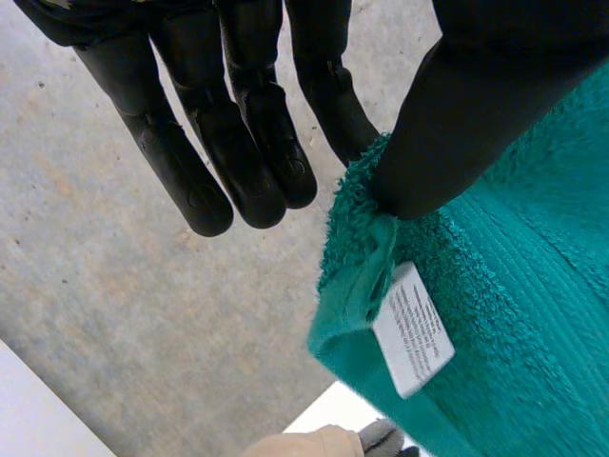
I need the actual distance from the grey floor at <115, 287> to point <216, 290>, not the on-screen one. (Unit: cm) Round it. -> The straight-line distance between the grey floor at <115, 287> and point <216, 290> is 17 centimetres.
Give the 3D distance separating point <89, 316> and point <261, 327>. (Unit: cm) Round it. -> The distance of point <89, 316> from point <261, 327> is about 30 centimetres.
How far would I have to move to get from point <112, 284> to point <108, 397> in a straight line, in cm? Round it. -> Point <112, 284> and point <108, 397> sit about 20 centimetres from each other.
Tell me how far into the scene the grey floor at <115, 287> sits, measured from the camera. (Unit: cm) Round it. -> In camera coordinates, the grey floor at <115, 287> has a depth of 64 centimetres.
